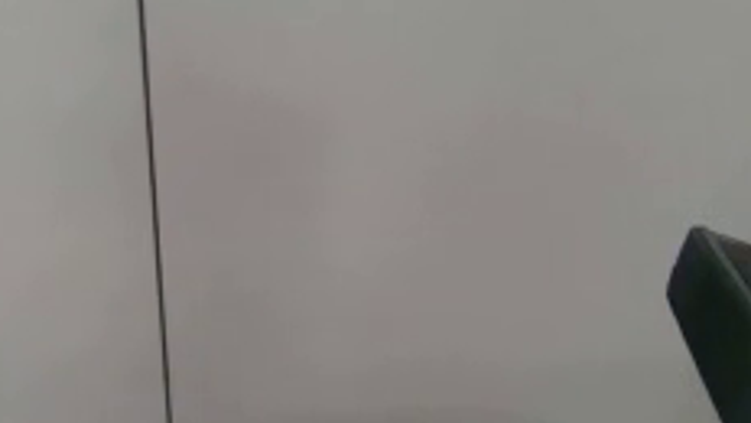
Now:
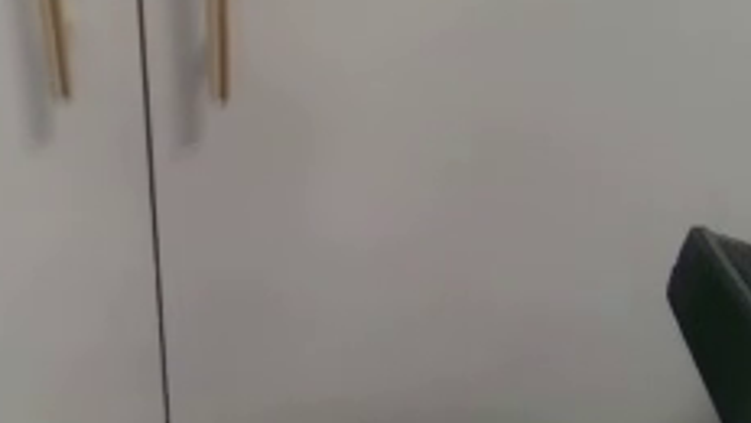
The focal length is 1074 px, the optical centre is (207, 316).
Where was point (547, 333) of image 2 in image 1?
[587, 178]
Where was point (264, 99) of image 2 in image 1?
out of view
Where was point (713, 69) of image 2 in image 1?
out of view
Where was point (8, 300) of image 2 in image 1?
out of view
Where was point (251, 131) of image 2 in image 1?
out of view
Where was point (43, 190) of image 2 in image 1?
out of view
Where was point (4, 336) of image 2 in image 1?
out of view
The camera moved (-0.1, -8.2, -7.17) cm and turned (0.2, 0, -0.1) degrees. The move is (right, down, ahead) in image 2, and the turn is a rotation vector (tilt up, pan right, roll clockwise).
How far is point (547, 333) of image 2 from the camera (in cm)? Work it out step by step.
Same point in image 1: (587, 178)
Lens distortion: small
With the camera's turn undone = (587, 178) rotated by (-0.2, 0, 0.1) degrees = (587, 182)
Shift in y = 182 − 333 = -151 px
Pixels from centre = 182 − 316 = -134 px
Depth = (focal length × move down − pixels from centre × move ahead) / shift = (1074 × (-8.2) − (-134) × (-7.17)) / (-151) = (-8806.8 − 960.78) / (-151) = -9767.58 / (-151) = 64.7 cm
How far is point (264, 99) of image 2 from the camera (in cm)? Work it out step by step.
Same point in image 1: out of view, so can't triangulate
Estimated depth ≈ 53.4 cm
